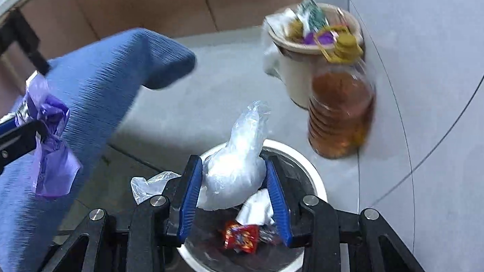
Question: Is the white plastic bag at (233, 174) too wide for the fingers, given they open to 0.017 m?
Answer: Yes.

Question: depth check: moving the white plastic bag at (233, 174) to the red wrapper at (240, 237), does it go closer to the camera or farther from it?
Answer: farther

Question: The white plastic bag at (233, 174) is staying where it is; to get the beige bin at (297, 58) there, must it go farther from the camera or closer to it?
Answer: closer

